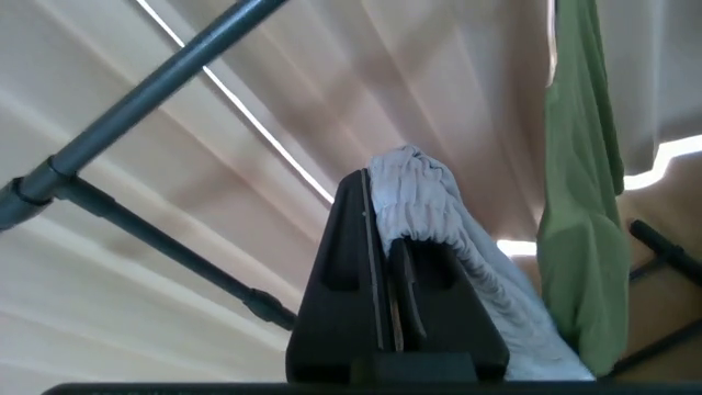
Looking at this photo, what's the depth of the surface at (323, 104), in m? About 0.584 metres.
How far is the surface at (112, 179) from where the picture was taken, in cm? About 56.1 centimetres.
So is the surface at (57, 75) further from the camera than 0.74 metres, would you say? No.
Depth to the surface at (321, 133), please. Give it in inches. About 24.3 inches.
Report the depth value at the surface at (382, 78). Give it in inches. About 23.1 inches.
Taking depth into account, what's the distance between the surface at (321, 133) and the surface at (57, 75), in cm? About 37.2 centimetres.
